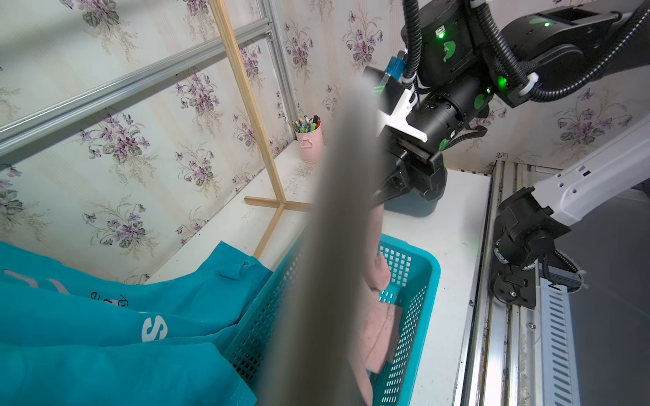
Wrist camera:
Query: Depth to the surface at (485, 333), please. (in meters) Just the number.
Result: 0.404
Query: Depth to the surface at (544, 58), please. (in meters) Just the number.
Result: 0.210
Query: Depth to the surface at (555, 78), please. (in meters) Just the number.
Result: 0.218
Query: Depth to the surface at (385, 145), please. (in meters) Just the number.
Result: 0.253
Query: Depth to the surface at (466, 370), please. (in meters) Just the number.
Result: 0.373
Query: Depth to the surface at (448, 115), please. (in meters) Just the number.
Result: 0.247
